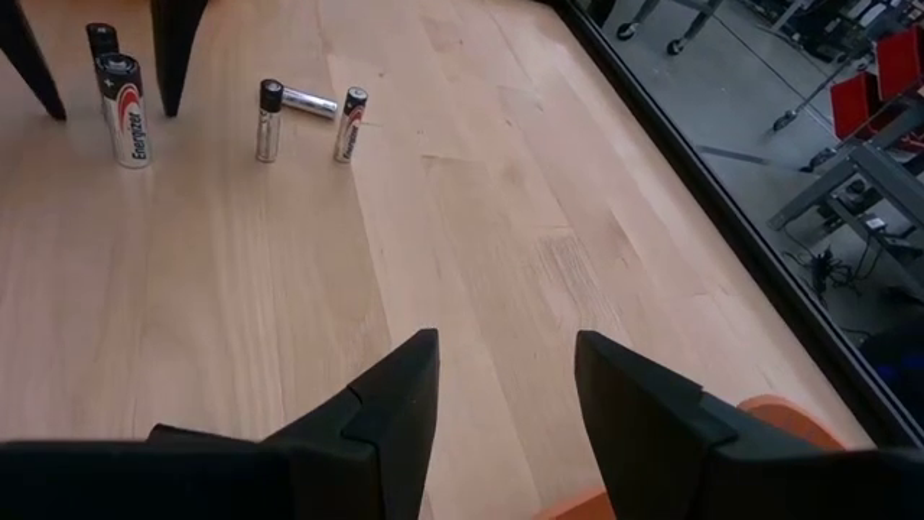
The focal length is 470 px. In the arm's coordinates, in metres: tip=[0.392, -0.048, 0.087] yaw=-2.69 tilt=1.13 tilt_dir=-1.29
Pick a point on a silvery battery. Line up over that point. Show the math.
Silvery battery: pixel (299, 100)
Where the gripper would land: (414, 464)
Error right in the picture ~ -0.085 m
Error up in the picture ~ 0.182 m
Picture right, in the arm's axes = (cos(yaw), sin(yaw)) = (cos(-2.69), sin(-2.69)) = (-0.900, -0.436)
Picture up, in the arm's axes = (-sin(yaw), cos(yaw)) = (0.436, -0.900)
Move = error right * picture right + error up * picture up = -0.085 * (-0.900, -0.436) + 0.182 * (0.436, -0.900) = (0.156, -0.127) m
Goal = tip + move = (0.392, -0.048) + (0.156, -0.127) = (0.548, -0.175) m
Distance to move = sqrt(0.156**2 + (-0.127)**2) = 0.201 m
Lined up to begin with (within 0.02 m)? 0.201 >= 0.02, so no
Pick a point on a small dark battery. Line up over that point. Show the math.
Small dark battery: pixel (270, 87)
Where the gripper would land: (414, 464)
Error right in the picture ~ -0.089 m
Error up in the picture ~ 0.132 m
Picture right, in the arm's axes = (cos(yaw), sin(yaw)) = (cos(-2.69), sin(-2.69)) = (-0.900, -0.436)
Picture up, in the arm's axes = (-sin(yaw), cos(yaw)) = (0.436, -0.900)
Move = error right * picture right + error up * picture up = -0.089 * (-0.900, -0.436) + 0.132 * (0.436, -0.900) = (0.138, -0.080) m
Goal = tip + move = (0.392, -0.048) + (0.138, -0.080) = (0.530, -0.128) m
Distance to move = sqrt(0.138**2 + (-0.080)**2) = 0.160 m
Lined up to begin with (within 0.02 m)? 0.160 >= 0.02, so no
